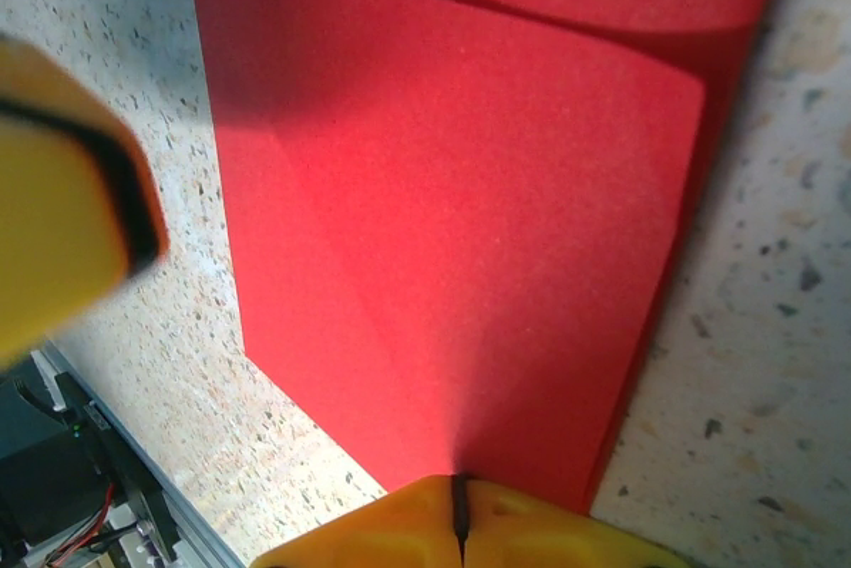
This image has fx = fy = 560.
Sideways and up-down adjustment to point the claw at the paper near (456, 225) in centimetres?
Slide 0.2 centimeters left and 4.9 centimeters up.
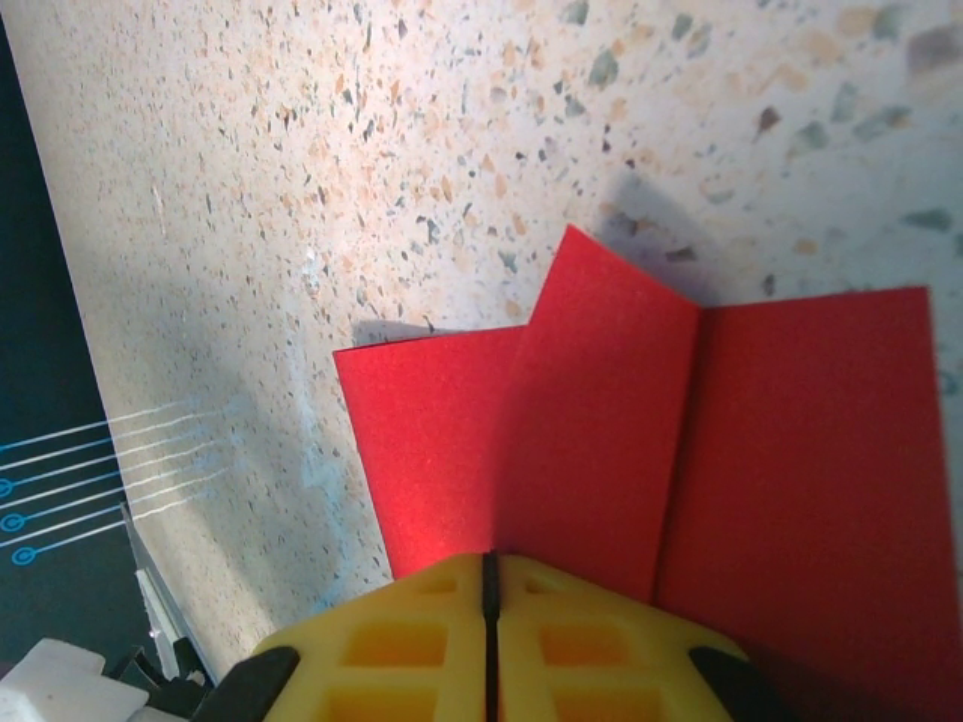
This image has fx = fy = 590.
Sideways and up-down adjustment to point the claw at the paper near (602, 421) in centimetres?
Slide 1.3 centimeters right and 3.6 centimeters up.
